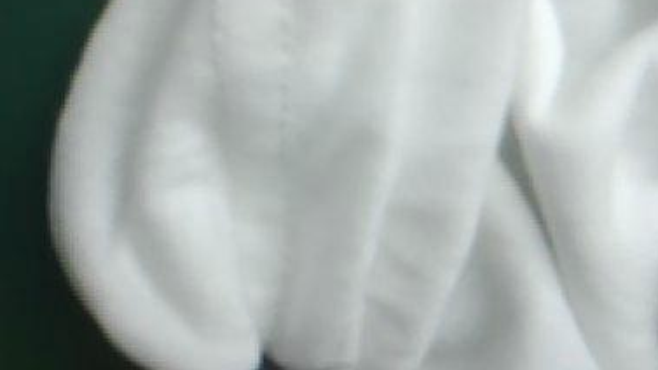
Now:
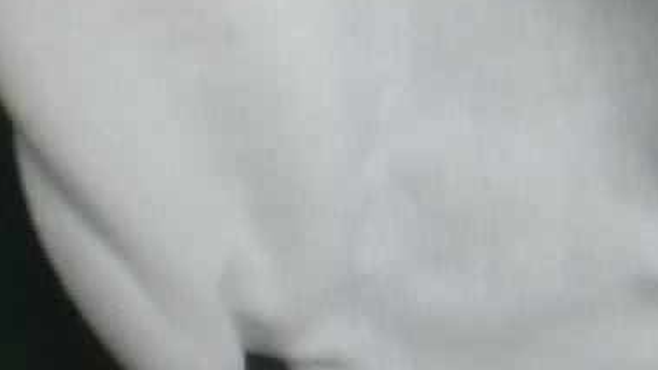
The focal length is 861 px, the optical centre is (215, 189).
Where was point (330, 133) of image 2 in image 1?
out of view
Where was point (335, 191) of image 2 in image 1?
out of view
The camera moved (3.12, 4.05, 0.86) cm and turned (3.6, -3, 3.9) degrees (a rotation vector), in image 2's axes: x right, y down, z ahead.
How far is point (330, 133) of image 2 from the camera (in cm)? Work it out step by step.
Match in image 1: out of view, so can't triangulate
Depth by eye ≈ 10.6 cm
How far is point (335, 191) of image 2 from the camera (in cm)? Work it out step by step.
Match in image 1: out of view, so can't triangulate
Depth by eye ≈ 10.8 cm
